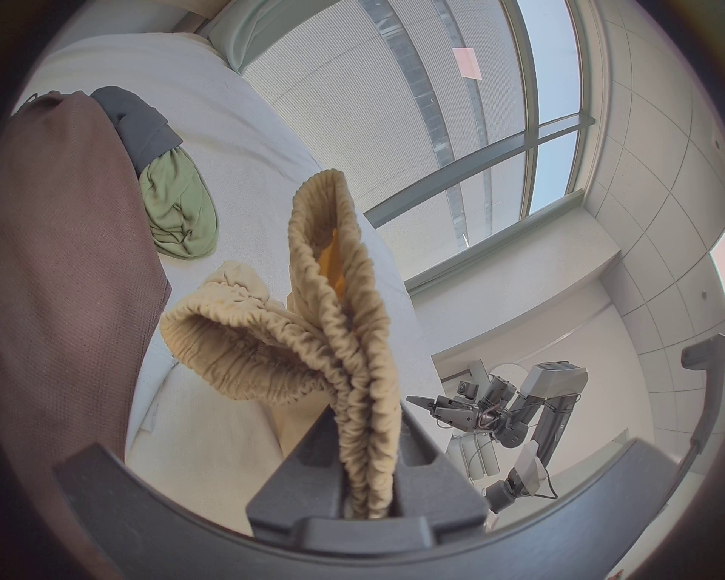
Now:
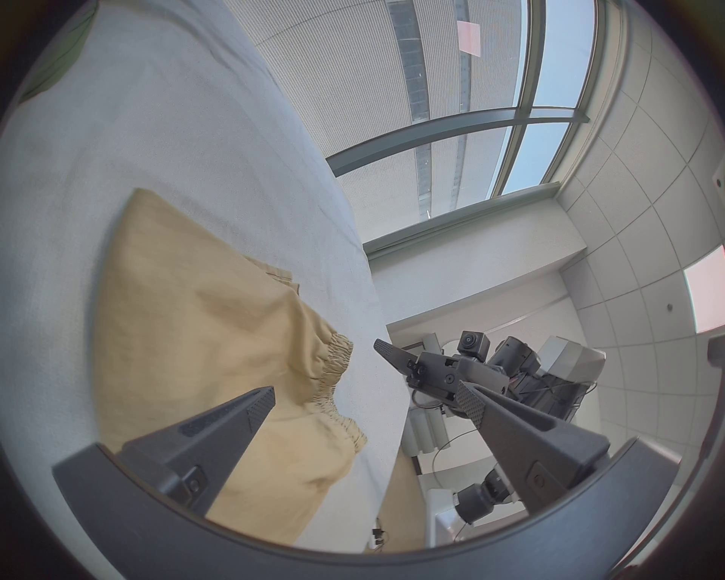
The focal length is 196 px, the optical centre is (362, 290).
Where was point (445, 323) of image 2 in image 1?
[491, 348]
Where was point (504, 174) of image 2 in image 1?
[528, 193]
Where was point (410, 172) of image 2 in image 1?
[441, 211]
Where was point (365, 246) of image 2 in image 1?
[408, 283]
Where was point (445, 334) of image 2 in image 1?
[492, 360]
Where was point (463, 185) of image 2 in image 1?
[494, 210]
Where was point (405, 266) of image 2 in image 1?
[447, 296]
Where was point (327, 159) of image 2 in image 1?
[366, 213]
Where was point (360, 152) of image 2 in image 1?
[395, 203]
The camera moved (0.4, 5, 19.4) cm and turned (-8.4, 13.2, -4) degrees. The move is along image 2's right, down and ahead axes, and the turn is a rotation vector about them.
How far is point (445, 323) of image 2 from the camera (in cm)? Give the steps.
Match in image 1: (491, 348)
Lens distortion: too large to triangulate
Depth by eye: about 230.2 cm
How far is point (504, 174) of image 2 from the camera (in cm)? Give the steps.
Match in image 1: (528, 193)
Lens distortion: too large to triangulate
Depth by eye: about 156.6 cm
